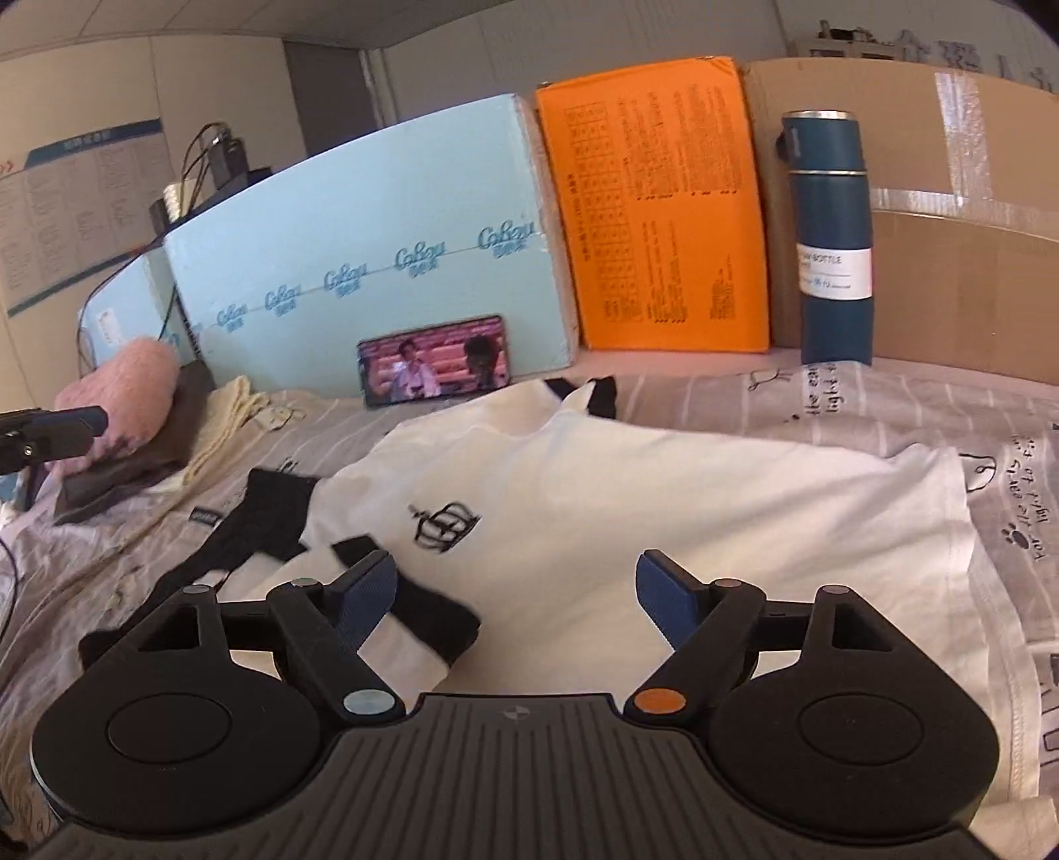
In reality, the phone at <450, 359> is 7.1 cm wide.
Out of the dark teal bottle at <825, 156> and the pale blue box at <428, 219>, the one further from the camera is the pale blue box.
